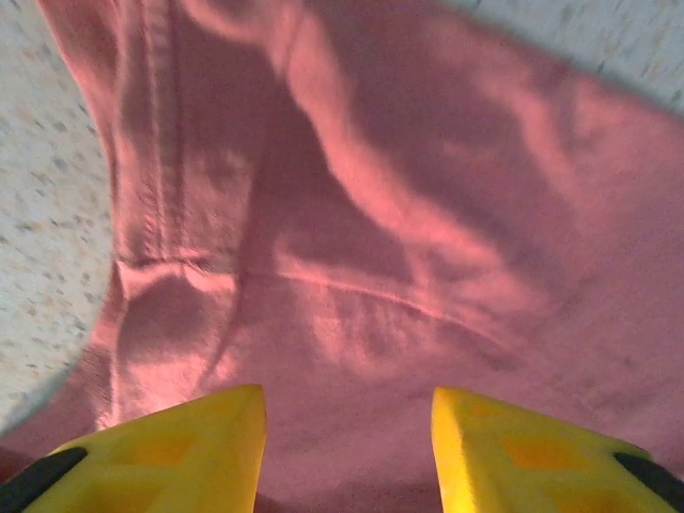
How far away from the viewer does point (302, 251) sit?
0.142 m.
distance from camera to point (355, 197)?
0.141 m.
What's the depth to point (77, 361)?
0.139 m.
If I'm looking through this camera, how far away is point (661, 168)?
0.156 m.
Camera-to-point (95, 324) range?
0.137 m.
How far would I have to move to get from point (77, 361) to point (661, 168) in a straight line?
0.222 m.
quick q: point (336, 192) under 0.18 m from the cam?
Yes.
